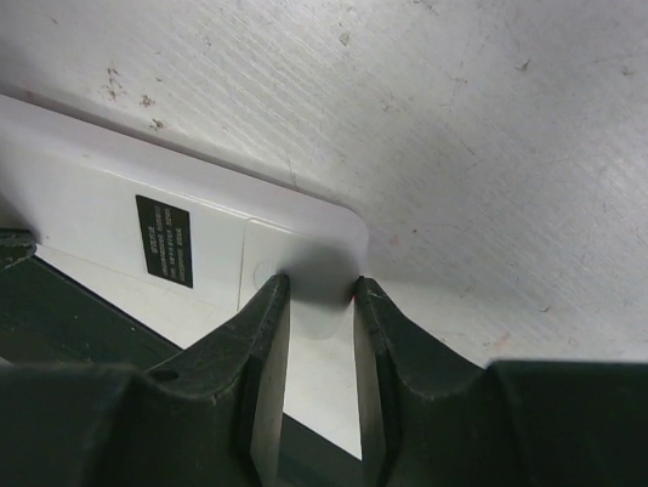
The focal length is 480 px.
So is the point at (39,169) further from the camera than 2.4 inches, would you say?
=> Yes.
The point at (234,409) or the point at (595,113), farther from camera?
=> The point at (595,113).
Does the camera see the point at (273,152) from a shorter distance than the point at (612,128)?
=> No.
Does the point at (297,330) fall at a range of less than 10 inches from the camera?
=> Yes.
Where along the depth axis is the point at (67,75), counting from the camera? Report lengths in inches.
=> 5.5 inches.
